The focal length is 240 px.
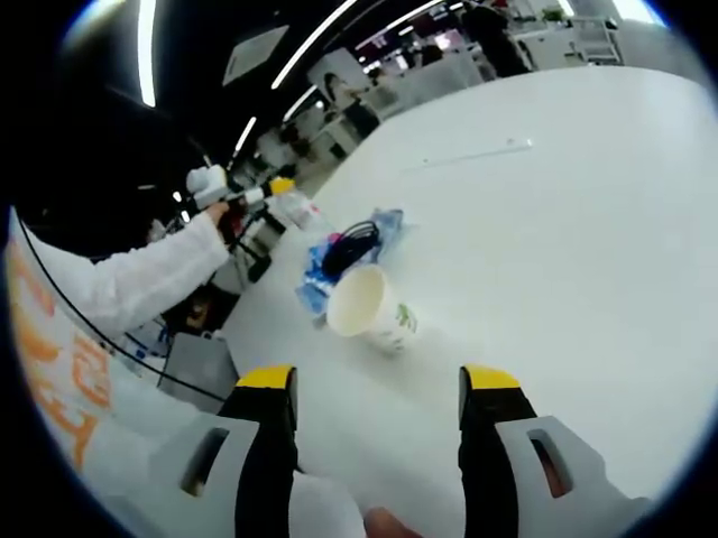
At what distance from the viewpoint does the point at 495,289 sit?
0.214 m

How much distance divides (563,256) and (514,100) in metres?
0.521

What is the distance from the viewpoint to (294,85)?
3.469m

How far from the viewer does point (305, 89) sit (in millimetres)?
3561

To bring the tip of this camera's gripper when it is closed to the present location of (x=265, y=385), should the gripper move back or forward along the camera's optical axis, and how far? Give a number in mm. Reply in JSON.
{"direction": "back", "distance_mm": 46}

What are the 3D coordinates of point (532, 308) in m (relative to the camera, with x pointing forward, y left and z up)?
(0.176, -0.144, -0.042)

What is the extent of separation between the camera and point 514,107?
41.2 centimetres

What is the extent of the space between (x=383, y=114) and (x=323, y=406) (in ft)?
9.893

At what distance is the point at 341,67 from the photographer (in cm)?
324.2

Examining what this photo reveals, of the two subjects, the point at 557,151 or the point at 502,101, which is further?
the point at 502,101

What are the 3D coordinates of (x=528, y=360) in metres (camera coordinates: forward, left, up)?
(0.152, -0.128, -0.081)

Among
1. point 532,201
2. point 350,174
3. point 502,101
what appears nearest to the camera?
point 532,201

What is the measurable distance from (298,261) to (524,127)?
22.92 inches

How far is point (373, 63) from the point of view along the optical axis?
2.705 m

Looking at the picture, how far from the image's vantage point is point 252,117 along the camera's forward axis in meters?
3.598

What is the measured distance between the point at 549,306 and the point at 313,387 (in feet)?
0.941

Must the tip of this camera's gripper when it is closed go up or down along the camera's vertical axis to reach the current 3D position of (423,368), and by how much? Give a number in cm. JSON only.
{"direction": "down", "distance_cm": 4.7}

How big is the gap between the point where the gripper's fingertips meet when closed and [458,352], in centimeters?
10.3

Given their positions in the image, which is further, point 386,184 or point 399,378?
point 386,184

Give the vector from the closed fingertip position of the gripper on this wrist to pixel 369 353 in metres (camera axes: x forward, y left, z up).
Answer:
(0.132, 0.015, -0.050)

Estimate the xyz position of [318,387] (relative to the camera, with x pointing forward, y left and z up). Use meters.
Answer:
(0.271, 0.070, -0.161)

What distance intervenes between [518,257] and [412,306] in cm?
13.2

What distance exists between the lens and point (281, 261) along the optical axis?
0.635 metres

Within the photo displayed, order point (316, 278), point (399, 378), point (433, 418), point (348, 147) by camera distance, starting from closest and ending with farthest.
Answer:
point (433, 418) < point (399, 378) < point (316, 278) < point (348, 147)

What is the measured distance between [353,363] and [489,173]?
34.0 centimetres

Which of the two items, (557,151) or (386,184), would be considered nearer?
(557,151)

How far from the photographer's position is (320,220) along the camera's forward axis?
46.3 centimetres
